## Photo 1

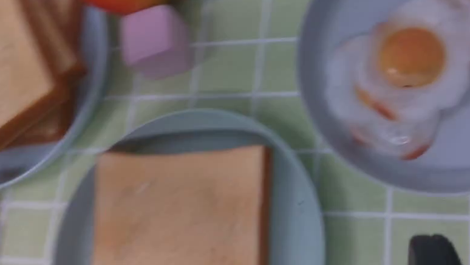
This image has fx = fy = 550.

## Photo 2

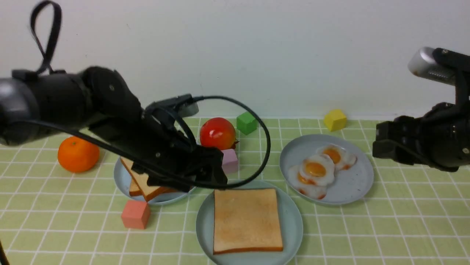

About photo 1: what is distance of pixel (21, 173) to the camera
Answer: 0.440 m
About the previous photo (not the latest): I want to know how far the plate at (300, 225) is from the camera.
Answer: 0.340 m
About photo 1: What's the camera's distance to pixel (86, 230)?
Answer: 0.400 m
